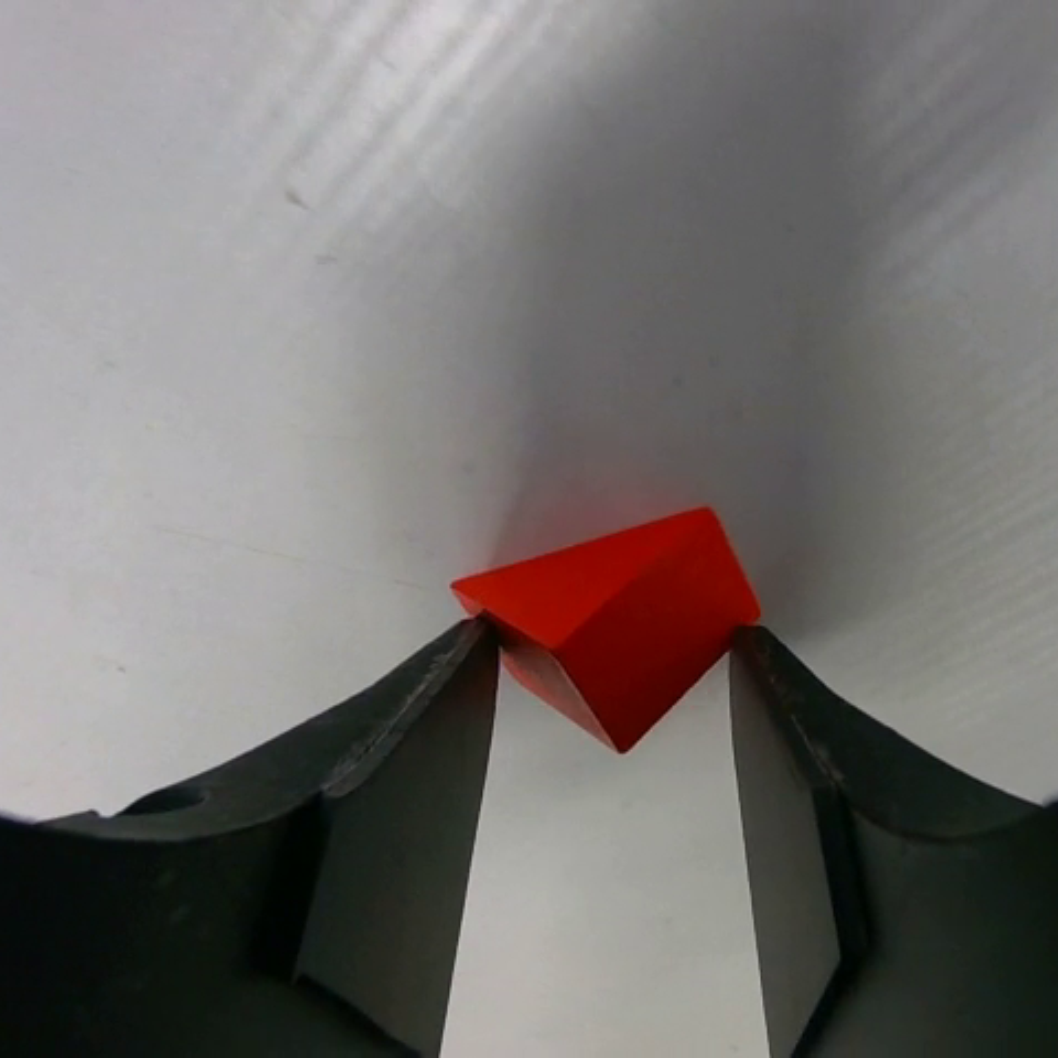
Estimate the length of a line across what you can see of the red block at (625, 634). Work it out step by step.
Physical size: about 3.0 cm
Edge pixels: (580, 544), (664, 712)
Apparent size = sqrt((664 - 580)^2 + (712 - 544)^2) = 188 px
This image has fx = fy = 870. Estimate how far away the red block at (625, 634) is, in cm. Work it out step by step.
Distance from the camera = focal length * physical size / apparent size = 870 * 3.0 / 188 = 13.9 cm
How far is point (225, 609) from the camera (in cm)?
15.3
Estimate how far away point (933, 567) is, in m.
0.139
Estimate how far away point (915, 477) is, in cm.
12.9
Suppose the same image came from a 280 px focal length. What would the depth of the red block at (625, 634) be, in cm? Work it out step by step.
Distance from the camera = focal length * physical size / apparent size = 280 * 3.0 / 188 = 4.5 cm
